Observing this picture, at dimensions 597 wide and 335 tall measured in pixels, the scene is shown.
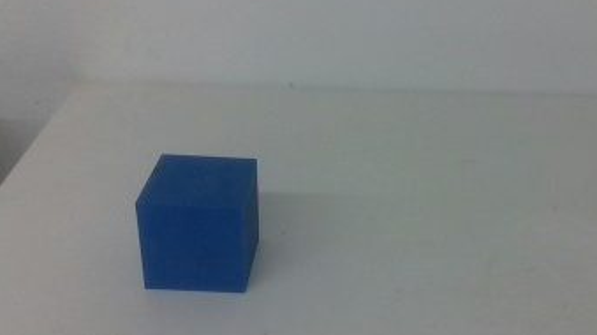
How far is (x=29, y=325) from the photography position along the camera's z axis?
1.320ft

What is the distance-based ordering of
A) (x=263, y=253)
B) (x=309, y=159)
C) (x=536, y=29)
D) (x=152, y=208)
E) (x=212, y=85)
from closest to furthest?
(x=152, y=208) → (x=263, y=253) → (x=309, y=159) → (x=536, y=29) → (x=212, y=85)

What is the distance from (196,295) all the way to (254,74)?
0.911 ft

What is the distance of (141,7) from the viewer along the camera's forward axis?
0.64m

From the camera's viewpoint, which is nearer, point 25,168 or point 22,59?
point 25,168

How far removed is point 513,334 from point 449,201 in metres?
0.13

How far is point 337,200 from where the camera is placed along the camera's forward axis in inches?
19.66

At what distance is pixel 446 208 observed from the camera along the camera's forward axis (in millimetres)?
486

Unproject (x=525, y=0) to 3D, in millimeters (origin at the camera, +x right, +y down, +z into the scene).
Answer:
(175, -128, 605)

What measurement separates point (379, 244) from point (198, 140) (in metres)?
0.19

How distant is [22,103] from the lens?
687mm

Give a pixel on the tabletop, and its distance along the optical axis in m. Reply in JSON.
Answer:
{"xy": [506, 256], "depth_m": 0.438}

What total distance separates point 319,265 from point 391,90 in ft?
0.82

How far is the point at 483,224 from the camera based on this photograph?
0.47 metres

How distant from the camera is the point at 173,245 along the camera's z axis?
1.315 feet

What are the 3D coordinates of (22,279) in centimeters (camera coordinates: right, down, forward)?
(-14.5, 5.9, 43.6)

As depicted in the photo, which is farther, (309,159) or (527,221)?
(309,159)

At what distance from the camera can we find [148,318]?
0.40 metres
